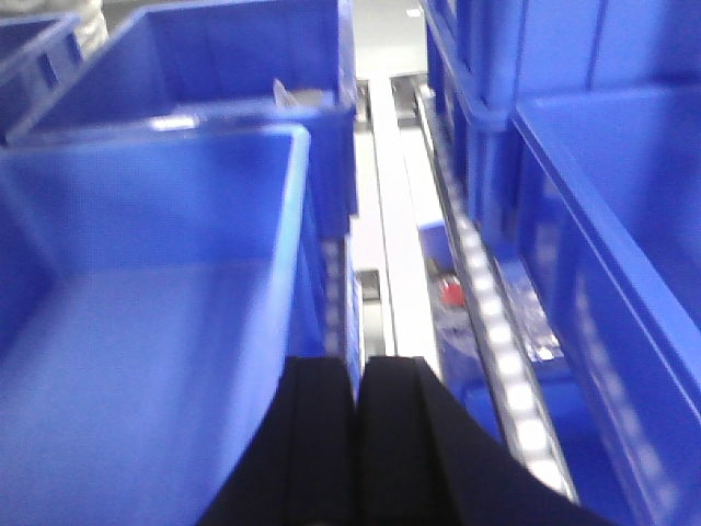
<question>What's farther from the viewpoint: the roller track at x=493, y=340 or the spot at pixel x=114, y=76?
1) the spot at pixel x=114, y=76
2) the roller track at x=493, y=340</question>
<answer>1</answer>
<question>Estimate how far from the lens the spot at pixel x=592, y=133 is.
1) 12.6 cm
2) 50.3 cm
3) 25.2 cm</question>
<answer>2</answer>
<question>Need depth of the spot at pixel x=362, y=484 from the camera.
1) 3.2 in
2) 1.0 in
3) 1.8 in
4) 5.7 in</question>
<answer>1</answer>
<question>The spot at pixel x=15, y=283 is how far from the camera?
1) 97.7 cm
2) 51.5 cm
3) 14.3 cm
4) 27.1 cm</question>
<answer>2</answer>
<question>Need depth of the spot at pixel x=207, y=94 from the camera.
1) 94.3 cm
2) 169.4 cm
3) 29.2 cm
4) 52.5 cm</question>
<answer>1</answer>
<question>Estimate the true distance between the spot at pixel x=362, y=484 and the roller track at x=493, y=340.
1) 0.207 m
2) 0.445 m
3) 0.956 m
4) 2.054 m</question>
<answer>2</answer>
